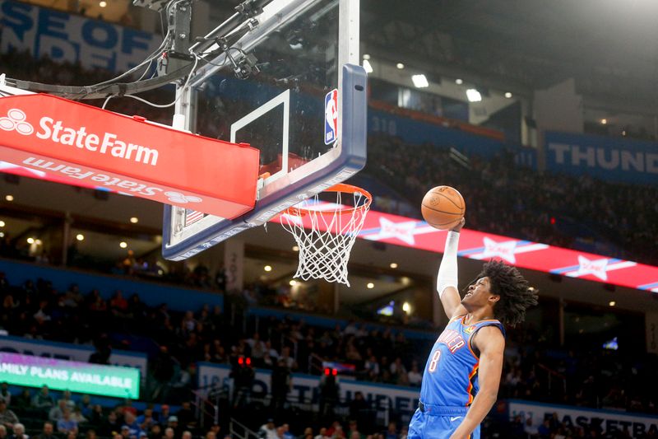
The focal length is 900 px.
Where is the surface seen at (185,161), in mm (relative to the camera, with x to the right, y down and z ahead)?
(-921, -370, 5781)

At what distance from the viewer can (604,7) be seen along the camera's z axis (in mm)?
25812

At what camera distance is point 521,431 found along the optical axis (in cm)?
1855

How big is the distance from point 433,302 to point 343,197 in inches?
722

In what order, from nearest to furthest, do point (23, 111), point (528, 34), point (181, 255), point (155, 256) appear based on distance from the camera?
point (23, 111), point (181, 255), point (155, 256), point (528, 34)

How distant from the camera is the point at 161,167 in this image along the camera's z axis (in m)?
5.69

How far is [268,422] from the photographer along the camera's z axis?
1448cm

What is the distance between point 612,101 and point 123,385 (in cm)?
2291

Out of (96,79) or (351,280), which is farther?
(351,280)

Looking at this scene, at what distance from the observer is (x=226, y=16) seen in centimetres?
2564

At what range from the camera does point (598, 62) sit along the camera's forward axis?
30922mm

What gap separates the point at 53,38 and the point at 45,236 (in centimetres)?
472

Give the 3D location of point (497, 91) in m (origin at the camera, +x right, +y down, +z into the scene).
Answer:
(5.77, -4.37, 30.88)

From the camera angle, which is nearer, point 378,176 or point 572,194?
point 378,176

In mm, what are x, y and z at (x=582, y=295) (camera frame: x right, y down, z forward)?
(7436, 2218, 26391)

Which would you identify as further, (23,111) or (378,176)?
(378,176)

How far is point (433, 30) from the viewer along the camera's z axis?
93.0 ft

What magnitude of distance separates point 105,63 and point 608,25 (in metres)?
15.1

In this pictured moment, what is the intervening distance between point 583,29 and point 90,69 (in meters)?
15.2

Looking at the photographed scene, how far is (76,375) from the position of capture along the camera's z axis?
563 inches

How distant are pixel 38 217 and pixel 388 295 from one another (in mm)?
10358

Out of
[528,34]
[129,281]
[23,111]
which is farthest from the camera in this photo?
[528,34]

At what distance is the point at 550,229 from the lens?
76.9 feet
